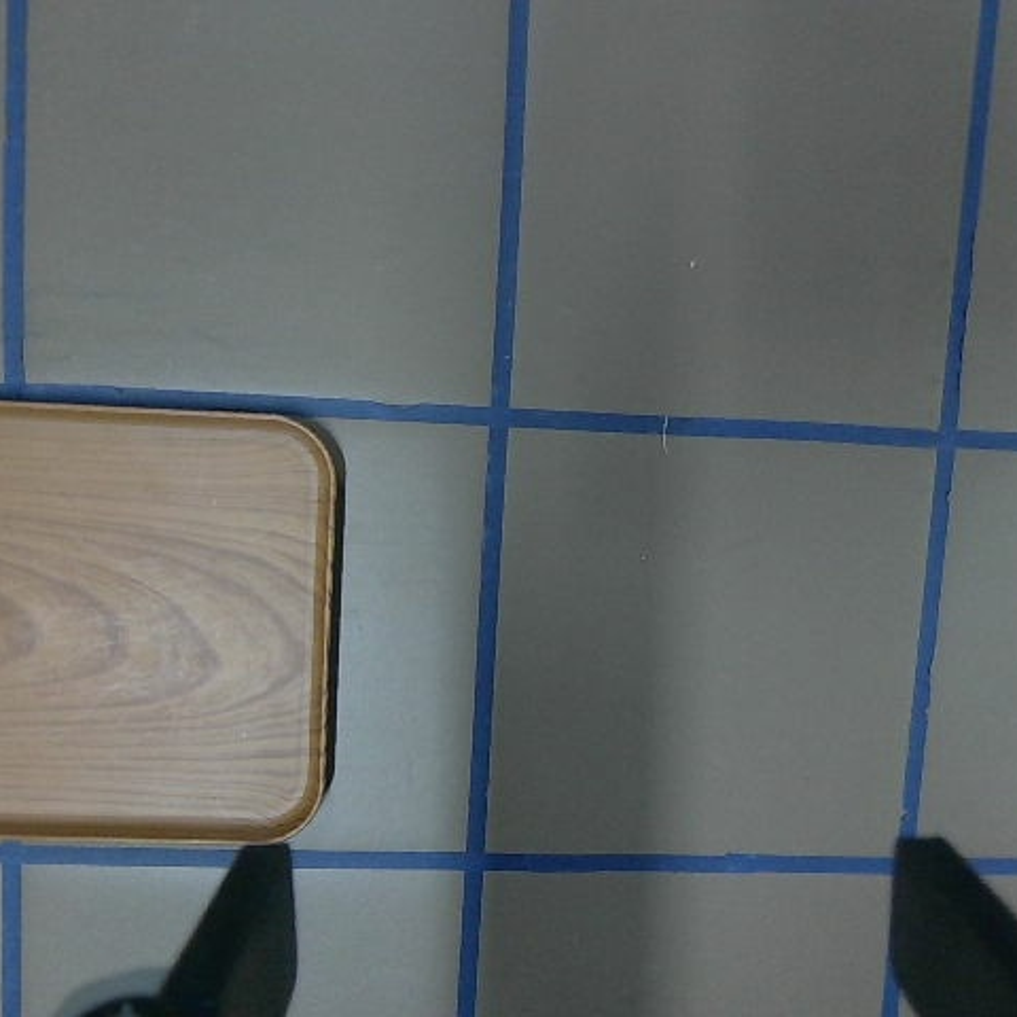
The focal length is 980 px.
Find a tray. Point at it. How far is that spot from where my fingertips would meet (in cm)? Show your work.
Where the fingertips would meet: pixel (585, 863), depth: about 16.0 cm
Tray: pixel (77, 594), depth: about 50.0 cm
Ahead = object depth - fingertip depth = 50.0 - 16.0 = 34.0 cm
Right of the fingertips: about -23.5 cm
Down from the fingertips: about -1.4 cm
Distance = sqrt(ahead^2 + right^2 + down^2) = sqrt(34.0^2 + (-23.5)^2 + (-1.4)^2) = 41.4 cm
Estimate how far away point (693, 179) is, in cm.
50.5
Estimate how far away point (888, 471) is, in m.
0.528
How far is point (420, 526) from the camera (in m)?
0.512
